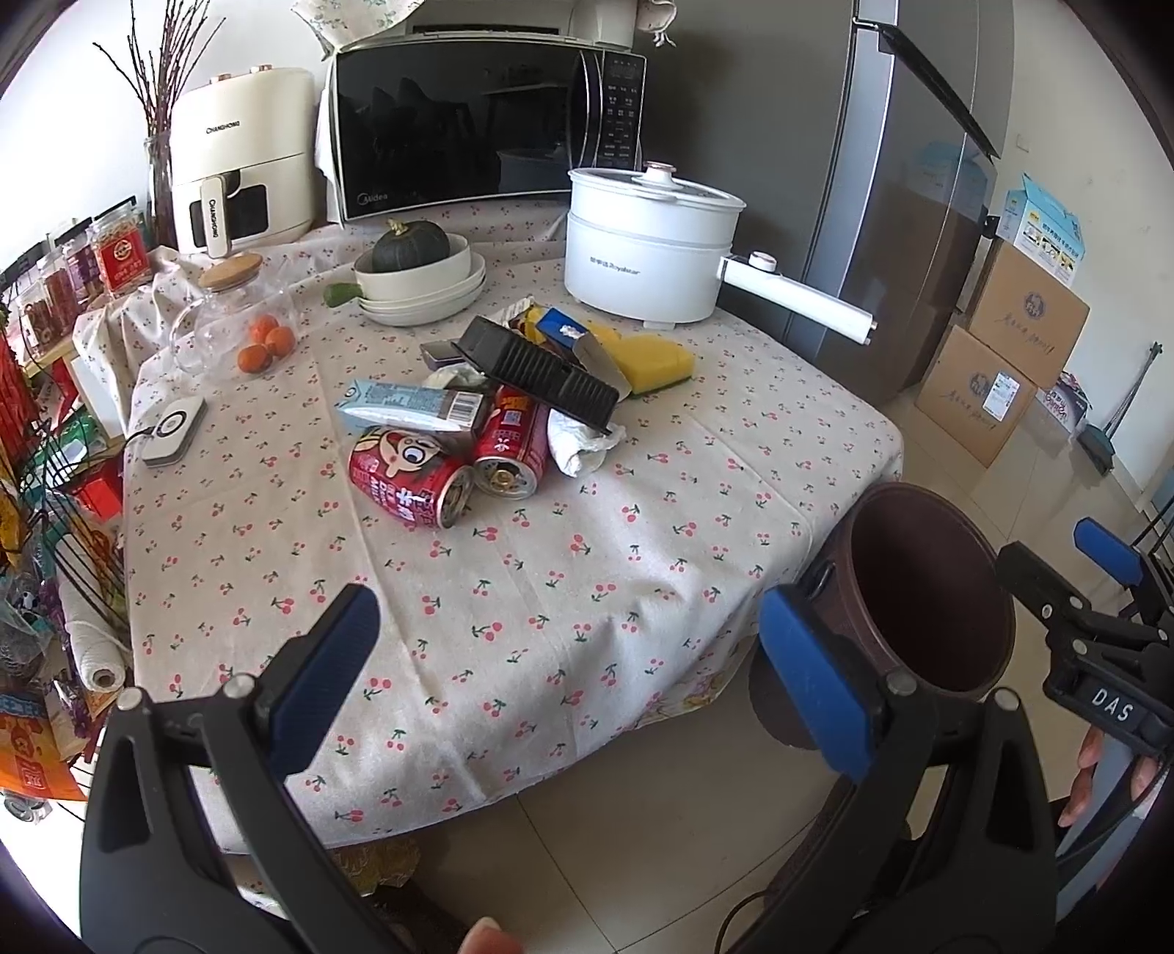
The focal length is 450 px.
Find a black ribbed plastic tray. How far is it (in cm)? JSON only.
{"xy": [503, 356], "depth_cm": 27.8}
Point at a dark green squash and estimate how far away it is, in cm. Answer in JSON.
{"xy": [413, 243], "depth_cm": 47.4}
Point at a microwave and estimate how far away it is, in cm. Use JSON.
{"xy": [438, 117], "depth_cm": 44.3}
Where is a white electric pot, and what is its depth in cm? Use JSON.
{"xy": [650, 240], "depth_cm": 46.8}
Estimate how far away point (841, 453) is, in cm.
39.3
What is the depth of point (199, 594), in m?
0.239
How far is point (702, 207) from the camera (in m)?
0.437
